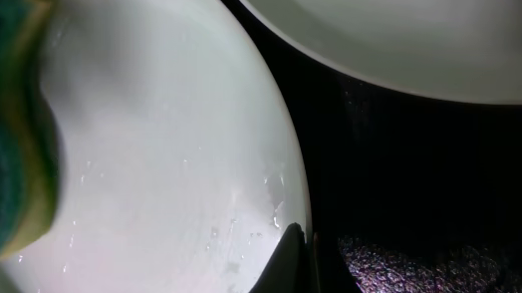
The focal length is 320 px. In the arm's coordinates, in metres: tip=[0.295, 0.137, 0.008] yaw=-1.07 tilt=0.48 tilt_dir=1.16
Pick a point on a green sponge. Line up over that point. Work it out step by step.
Green sponge: pixel (22, 177)
Spot straight below the gripper: (316, 231)
Gap right in the image: about -0.124 m
Gap up in the image: about 0.013 m
Image right, in the arm's axes = (cos(yaw), sin(yaw)) = (cos(-1.07), sin(-1.07)) = (0.480, -0.877)
Image up, in the arm's axes = (-sin(yaw), cos(yaw)) = (0.877, 0.480)
Move = gap right * image right + gap up * image up = -0.124 * (0.480, -0.877) + 0.013 * (0.877, 0.480) = (-0.048, 0.115) m
New position = tip + move = (0.295, 0.137) + (-0.048, 0.115) = (0.247, 0.252) m
Distance to move = sqrt((-0.048)^2 + 0.115^2) = 0.125 m
Lined up already (within 0.02 m)? 0.125 >= 0.02, so no
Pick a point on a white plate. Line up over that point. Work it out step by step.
White plate: pixel (183, 196)
Spot straight below the gripper: (316, 231)
Gap right in the image: about -0.053 m
Gap up in the image: about 0.008 m
Image right, in the arm's axes = (cos(yaw), sin(yaw)) = (cos(-1.07), sin(-1.07)) = (0.480, -0.877)
Image up, in the arm's axes = (-sin(yaw), cos(yaw)) = (0.877, 0.480)
Move = gap right * image right + gap up * image up = -0.053 * (0.480, -0.877) + 0.008 * (0.877, 0.480) = (-0.018, 0.050) m
New position = tip + move = (0.295, 0.137) + (-0.018, 0.050) = (0.277, 0.187) m
Distance to move = sqrt((-0.018)^2 + 0.050^2) = 0.053 m
Lined up already (within 0.02 m)? 0.053 >= 0.02, so no
